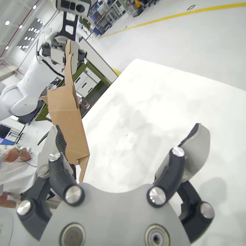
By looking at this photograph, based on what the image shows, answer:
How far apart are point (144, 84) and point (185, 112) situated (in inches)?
8.92

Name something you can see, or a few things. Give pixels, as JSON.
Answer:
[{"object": "carton", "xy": [67, 116]}]

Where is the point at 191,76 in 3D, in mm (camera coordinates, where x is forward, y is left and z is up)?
(326, -210, 142)

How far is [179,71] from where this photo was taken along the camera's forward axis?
1.206 feet

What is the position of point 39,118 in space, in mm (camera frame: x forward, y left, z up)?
(911, 720, 42)

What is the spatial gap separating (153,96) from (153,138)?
0.160m

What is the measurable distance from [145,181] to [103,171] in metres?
0.175

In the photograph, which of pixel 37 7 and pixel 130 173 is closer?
pixel 130 173

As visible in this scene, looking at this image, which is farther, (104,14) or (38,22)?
(38,22)

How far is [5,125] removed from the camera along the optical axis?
3603mm

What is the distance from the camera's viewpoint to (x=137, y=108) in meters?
0.423

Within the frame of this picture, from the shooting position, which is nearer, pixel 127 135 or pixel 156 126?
pixel 156 126

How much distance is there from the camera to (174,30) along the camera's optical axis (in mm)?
1570

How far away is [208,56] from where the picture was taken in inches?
40.13

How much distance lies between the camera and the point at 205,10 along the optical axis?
1304 millimetres

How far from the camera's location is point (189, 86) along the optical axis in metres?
0.320

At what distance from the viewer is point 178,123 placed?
296 millimetres

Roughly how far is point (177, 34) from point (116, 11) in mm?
3046
